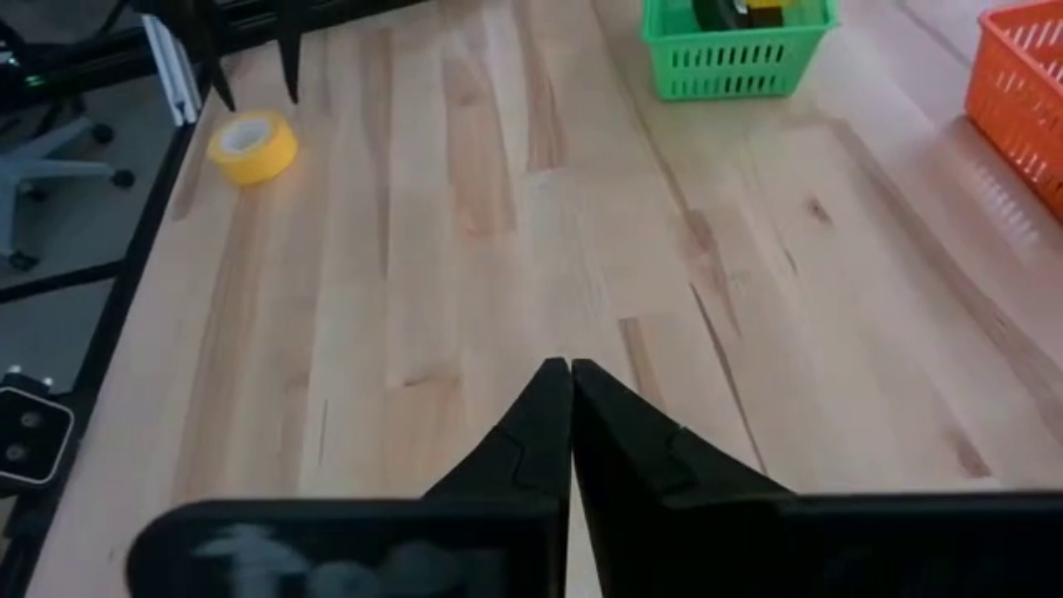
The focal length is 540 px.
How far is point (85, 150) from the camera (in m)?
2.17
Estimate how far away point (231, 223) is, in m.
0.40
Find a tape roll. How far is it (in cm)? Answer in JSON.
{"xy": [253, 150], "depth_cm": 40.6}
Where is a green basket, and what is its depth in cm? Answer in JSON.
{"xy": [748, 63], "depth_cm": 34.5}
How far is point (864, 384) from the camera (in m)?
0.25
